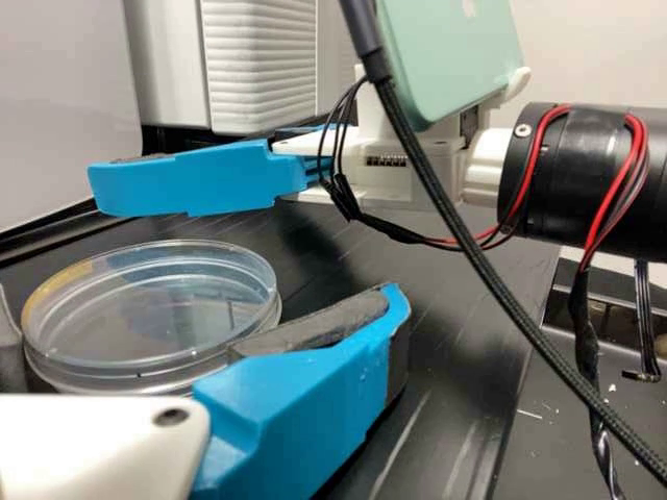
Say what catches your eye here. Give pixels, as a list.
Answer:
- cable [459, 229]
- petri dish [151, 307]

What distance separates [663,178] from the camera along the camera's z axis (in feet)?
0.601
